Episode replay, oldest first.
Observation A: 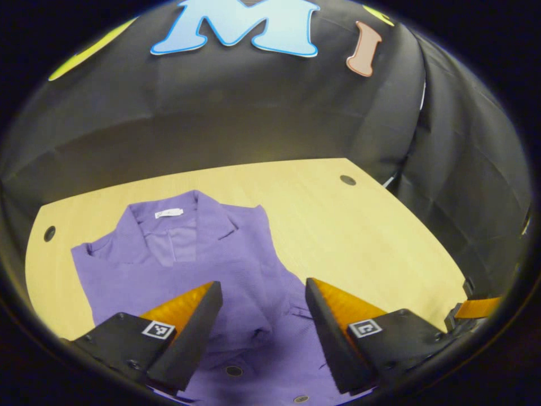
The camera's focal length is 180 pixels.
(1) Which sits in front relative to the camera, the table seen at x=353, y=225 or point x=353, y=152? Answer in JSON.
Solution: {"value": "table seen at x=353, y=225"}
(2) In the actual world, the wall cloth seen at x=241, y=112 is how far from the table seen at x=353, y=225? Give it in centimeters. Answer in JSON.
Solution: {"value_cm": 37.9}
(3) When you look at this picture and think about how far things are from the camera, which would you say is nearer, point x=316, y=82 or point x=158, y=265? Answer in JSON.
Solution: {"value": "point x=158, y=265"}
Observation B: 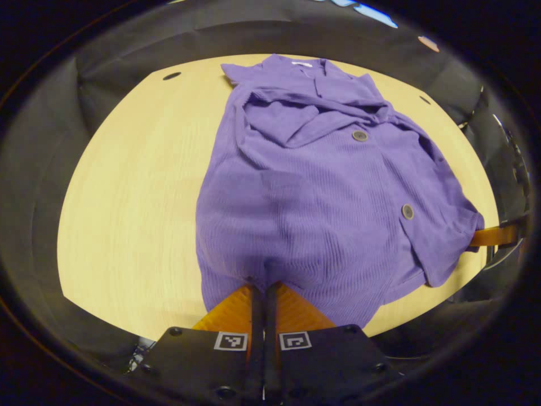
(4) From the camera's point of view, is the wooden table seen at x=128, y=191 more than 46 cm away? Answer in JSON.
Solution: {"value": false}
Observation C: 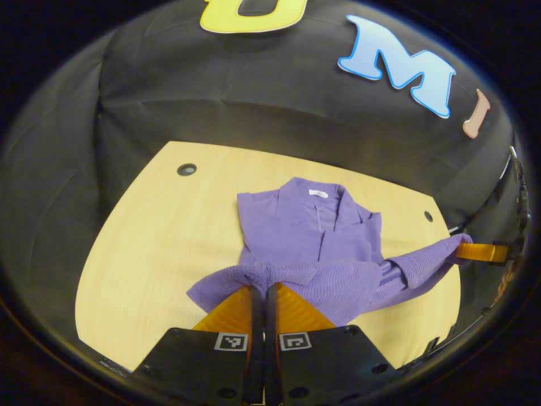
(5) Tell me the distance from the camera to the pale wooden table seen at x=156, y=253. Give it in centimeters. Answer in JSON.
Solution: {"value_cm": 30.6}
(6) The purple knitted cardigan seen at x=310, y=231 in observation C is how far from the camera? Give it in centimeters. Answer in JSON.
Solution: {"value_cm": 41.2}
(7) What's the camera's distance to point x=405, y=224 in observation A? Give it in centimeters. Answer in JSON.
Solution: {"value_cm": 36.2}
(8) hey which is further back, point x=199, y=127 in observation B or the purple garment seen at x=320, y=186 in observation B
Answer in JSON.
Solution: {"value": "point x=199, y=127 in observation B"}
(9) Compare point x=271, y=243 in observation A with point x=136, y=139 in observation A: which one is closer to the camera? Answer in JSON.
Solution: {"value": "point x=271, y=243 in observation A"}
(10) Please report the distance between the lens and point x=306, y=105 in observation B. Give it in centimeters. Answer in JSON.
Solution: {"value_cm": 26.0}
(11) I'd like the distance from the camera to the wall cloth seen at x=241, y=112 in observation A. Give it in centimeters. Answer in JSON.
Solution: {"value_cm": 36.6}
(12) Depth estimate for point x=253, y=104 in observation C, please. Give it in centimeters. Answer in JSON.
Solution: {"value_cm": 45.1}
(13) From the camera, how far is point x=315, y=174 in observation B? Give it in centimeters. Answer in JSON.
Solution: {"value_cm": 20.3}
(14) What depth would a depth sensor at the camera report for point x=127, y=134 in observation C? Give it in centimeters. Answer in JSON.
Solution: {"value_cm": 53.9}
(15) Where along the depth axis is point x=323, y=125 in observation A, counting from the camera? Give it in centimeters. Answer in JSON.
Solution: {"value_cm": 40.5}
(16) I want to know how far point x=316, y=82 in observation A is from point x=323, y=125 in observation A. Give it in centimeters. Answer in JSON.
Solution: {"value_cm": 12.8}
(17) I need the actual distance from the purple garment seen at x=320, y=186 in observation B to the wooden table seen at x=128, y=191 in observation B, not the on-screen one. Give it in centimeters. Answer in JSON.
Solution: {"value_cm": 24.8}
